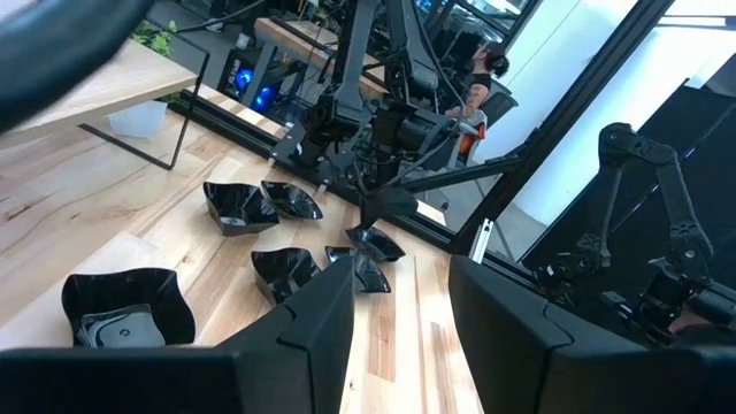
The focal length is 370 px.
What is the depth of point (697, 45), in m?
2.887
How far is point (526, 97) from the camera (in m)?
3.624
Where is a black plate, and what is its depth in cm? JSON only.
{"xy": [244, 214], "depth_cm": 52.6}
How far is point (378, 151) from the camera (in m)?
0.557
